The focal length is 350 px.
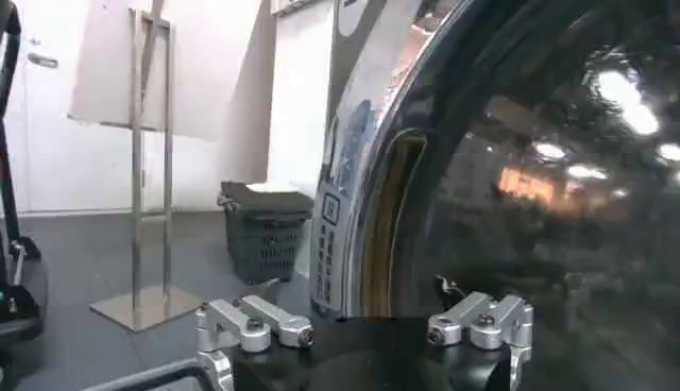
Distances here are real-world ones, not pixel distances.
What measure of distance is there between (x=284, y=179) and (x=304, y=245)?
16.93 inches

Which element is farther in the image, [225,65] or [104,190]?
[104,190]

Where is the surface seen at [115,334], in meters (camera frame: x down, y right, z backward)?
(0.418, -0.727, -1.106)

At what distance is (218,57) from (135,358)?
1109 millimetres

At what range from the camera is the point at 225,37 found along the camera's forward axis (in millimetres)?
1417

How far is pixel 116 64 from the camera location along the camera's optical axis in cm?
109.7

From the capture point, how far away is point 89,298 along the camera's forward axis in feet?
4.416

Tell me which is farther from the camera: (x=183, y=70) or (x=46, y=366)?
(x=183, y=70)

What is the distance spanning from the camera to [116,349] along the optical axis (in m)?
1.029

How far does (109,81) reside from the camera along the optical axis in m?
1.098

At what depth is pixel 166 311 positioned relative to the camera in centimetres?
126.4

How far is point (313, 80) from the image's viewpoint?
1739mm

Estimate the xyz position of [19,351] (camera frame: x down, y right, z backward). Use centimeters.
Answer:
(41.7, -91.1, -98.1)

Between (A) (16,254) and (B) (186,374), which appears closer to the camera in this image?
(B) (186,374)

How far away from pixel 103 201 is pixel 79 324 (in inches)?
83.37

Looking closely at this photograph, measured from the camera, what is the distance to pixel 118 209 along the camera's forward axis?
2964 millimetres

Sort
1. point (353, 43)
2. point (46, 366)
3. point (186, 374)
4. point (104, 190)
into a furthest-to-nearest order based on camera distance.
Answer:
point (104, 190)
point (46, 366)
point (186, 374)
point (353, 43)

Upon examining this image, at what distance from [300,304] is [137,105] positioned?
0.991 meters

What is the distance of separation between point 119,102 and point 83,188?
2.147m

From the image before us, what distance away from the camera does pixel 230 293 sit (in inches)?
59.21

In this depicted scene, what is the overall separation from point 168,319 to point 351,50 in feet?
3.999

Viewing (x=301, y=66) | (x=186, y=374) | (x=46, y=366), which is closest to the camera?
(x=186, y=374)

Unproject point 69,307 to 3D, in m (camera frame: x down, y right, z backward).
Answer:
(0.378, -0.989, -1.253)
